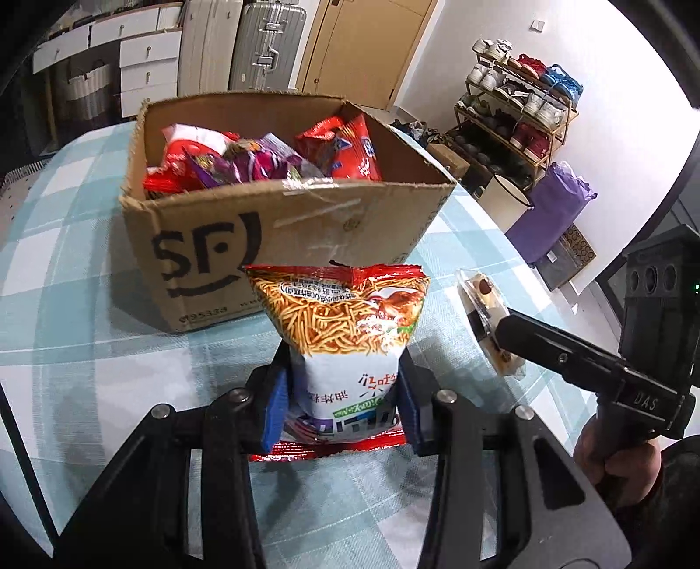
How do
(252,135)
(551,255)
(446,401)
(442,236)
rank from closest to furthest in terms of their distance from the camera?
(446,401) → (252,135) → (442,236) → (551,255)

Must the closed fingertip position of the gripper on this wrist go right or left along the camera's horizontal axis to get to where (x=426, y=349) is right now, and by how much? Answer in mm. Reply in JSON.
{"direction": "right", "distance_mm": 60}

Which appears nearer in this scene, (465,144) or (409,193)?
(409,193)

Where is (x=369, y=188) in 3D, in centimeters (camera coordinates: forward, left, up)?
(11.0, -1.1, 3.7)

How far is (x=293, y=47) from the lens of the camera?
1.03 m

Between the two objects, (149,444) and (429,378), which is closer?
(149,444)

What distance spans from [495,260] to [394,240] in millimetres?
210

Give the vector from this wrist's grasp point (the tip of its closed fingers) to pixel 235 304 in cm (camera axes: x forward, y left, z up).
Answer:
(0.9, 5.9, 2.0)

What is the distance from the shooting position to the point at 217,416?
0.07m

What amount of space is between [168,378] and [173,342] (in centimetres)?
2.3

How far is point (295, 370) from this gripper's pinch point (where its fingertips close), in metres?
0.04

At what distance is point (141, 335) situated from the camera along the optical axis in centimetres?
12.9

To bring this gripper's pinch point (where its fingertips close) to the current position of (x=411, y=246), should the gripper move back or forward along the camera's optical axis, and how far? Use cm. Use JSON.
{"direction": "forward", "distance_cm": 4.3}

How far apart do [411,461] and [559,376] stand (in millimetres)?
221

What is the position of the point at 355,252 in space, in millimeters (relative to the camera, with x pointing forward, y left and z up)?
(149, -7, 14)

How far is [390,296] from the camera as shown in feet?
0.34

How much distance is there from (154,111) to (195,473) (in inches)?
9.30

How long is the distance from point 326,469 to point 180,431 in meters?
0.09

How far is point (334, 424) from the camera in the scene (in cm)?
9.4

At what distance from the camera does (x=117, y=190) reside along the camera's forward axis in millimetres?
189

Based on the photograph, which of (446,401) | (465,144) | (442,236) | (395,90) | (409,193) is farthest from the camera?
(395,90)

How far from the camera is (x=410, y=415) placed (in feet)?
0.25

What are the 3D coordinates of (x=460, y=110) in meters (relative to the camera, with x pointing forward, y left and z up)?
(1.273, -0.703, 0.995)

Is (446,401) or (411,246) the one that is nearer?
(446,401)

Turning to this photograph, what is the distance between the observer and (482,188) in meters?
1.28

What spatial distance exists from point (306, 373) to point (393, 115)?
2.50m

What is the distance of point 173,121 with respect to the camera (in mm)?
153
